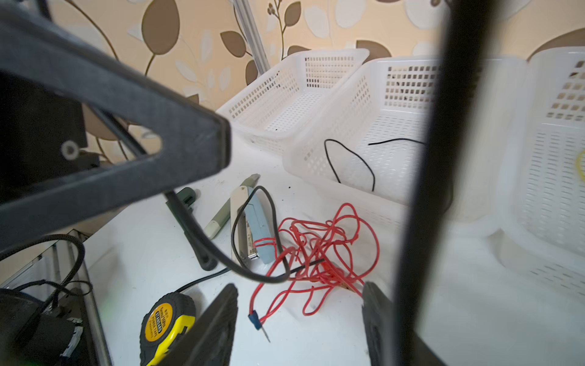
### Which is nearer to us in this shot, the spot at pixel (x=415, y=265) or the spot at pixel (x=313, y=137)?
the spot at pixel (x=415, y=265)

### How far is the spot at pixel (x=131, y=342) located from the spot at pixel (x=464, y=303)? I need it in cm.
45.2 centimetres

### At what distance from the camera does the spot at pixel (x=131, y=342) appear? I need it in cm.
30.5 centimetres

